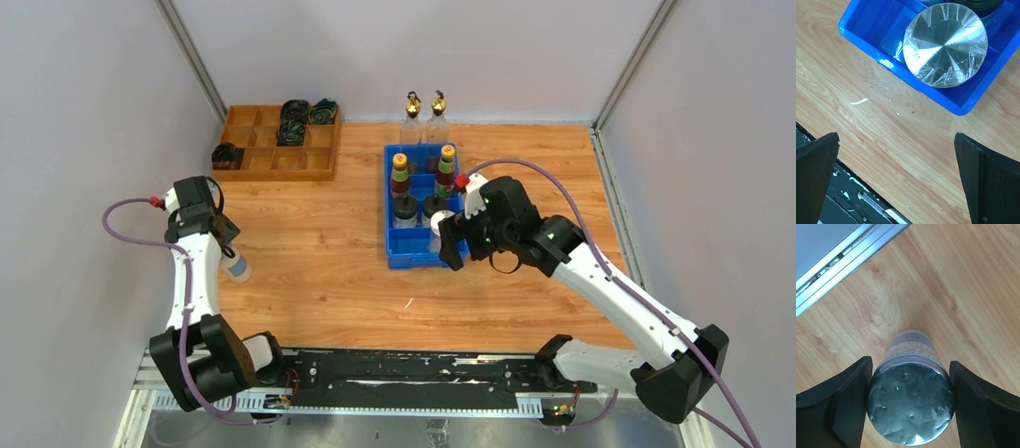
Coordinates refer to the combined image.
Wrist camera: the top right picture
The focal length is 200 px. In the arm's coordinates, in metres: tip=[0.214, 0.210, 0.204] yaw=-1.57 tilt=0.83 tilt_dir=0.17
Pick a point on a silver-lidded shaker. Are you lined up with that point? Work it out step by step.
Silver-lidded shaker: pixel (945, 44)
Going straight down, the gripper lands at: (921, 117)
Offset right in the picture ≈ 0.036 m
Offset up in the picture ≈ 0.073 m
Picture right, in the arm's axes = (cos(yaw), sin(yaw)) = (cos(-1.57), sin(-1.57)) = (0.001, -1.000)
Picture up, in the arm's axes = (-sin(yaw), cos(yaw)) = (1.000, 0.001)
Move = offset right · picture right + offset up · picture up = 0.036 · (0.001, -1.000) + 0.073 · (1.000, 0.001) = (0.073, -0.036) m
Goal = tip + move = (0.214, 0.210) + (0.073, -0.036) = (0.287, 0.174) m
Length of the move = √(0.073² + (-0.036)²) = 0.081 m
Lined up (within 0.02 m)? 0.081 ≥ 0.02, so no
